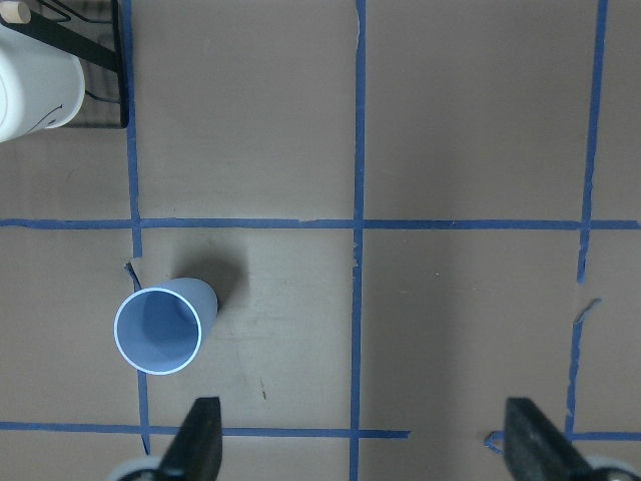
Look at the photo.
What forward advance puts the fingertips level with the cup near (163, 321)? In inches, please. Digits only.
13
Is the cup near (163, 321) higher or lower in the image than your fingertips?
higher
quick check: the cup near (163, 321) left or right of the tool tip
left
